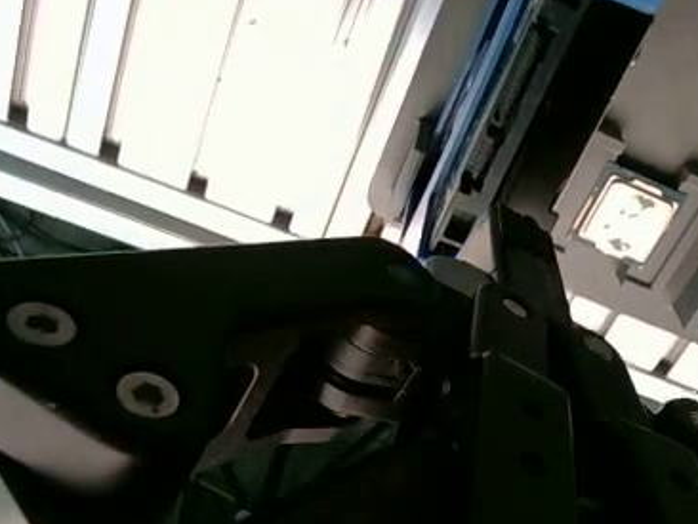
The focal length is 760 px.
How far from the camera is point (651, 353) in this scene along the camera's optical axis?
356 mm

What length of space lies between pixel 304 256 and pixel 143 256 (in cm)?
2.3

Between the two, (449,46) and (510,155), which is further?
(449,46)

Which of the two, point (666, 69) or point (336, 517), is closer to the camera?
point (336, 517)

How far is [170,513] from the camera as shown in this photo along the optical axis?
77 millimetres

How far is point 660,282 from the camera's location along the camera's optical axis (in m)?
0.320

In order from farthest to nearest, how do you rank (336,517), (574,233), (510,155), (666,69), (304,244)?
(574,233)
(666,69)
(510,155)
(304,244)
(336,517)

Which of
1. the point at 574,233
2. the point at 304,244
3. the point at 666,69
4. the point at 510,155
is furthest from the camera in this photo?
the point at 574,233

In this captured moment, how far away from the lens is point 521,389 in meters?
0.095

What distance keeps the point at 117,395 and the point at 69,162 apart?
302 millimetres

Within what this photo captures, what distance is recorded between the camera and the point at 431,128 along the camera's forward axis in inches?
12.19

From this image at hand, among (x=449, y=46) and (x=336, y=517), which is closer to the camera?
(x=336, y=517)

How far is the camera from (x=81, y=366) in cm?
7.6

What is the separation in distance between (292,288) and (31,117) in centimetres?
28.5

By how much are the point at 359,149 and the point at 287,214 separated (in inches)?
1.86

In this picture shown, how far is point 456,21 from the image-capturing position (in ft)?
0.981

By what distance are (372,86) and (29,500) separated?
0.878ft

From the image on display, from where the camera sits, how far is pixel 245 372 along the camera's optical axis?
97mm

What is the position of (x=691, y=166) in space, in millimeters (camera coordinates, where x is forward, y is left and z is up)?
(305, -144, 41)

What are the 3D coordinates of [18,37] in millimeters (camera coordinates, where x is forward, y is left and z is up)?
(333, 134, 91)

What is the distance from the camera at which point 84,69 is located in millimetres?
335

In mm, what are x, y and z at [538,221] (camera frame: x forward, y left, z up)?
(169, -43, 9)

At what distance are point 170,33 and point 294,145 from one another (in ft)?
0.215
